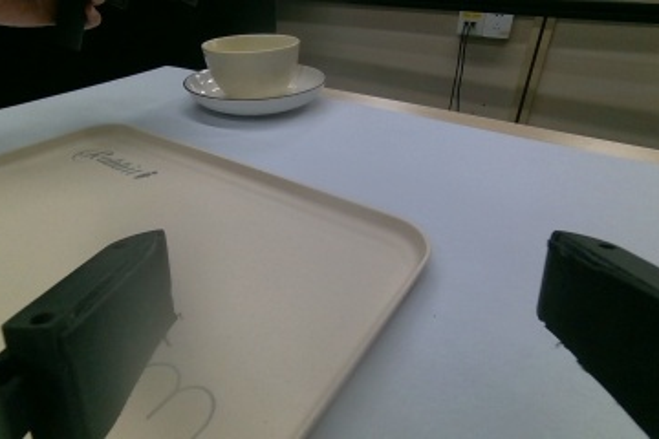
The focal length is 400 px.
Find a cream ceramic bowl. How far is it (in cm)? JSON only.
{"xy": [251, 61], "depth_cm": 44.7}
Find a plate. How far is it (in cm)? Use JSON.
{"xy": [313, 83], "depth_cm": 51.3}
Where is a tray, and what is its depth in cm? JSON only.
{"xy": [297, 264], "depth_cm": 25.0}
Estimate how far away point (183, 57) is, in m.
1.214
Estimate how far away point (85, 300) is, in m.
0.063
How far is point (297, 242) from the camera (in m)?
0.269
